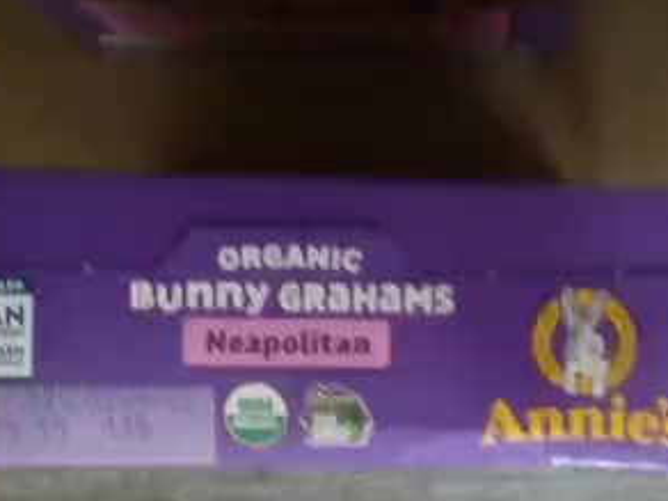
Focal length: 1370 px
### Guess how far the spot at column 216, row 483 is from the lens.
48.7 cm

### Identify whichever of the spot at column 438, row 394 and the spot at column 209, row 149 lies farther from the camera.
the spot at column 209, row 149

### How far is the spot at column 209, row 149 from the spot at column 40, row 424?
21.2 cm

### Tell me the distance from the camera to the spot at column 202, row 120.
42.0 cm

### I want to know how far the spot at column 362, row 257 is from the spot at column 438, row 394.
2.4 cm

